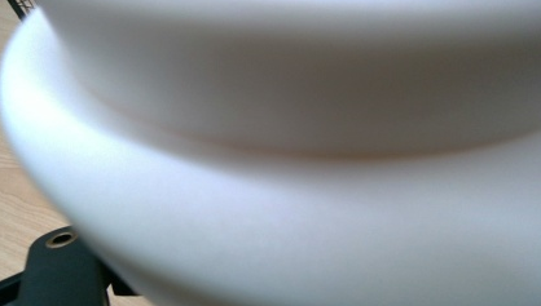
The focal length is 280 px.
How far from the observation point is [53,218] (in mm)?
203

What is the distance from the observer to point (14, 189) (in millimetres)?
219

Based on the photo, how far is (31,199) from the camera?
213mm

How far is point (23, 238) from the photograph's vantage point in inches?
7.61

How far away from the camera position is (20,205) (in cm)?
20.9

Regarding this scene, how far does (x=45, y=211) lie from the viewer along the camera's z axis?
20.7 centimetres

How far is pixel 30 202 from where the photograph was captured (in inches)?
8.33
